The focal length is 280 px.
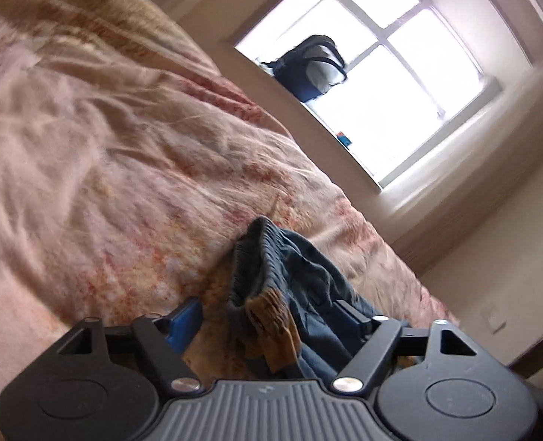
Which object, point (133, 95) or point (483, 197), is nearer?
point (133, 95)

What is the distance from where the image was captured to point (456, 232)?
4.799 ft

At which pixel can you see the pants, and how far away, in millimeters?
(294, 274), 171 millimeters

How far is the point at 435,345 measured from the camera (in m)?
0.068

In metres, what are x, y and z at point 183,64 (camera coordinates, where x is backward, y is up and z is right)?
(-0.263, 0.177, -0.097)

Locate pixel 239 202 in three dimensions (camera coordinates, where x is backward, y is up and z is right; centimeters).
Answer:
(-22.0, 1.4, -2.5)

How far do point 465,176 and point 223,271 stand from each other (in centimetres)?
169.1

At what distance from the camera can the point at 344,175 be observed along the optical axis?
1604 mm

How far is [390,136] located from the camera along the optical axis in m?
2.087

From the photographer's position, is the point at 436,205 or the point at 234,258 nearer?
the point at 234,258

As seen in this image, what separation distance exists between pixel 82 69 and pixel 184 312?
0.203m

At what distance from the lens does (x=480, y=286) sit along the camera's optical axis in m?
1.190

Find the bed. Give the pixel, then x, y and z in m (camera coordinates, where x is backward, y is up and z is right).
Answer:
(77, 147), at (-0.122, 0.042, -0.107)

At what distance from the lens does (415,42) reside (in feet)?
5.840

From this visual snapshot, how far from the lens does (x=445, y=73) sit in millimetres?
1825

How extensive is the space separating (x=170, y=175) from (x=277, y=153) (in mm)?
174

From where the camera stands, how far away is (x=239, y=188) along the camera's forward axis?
0.233 meters

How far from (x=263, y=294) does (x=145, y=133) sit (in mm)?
139

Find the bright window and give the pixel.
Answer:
[413, 102]

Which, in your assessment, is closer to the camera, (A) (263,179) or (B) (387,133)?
(A) (263,179)

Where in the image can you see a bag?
(310, 69)
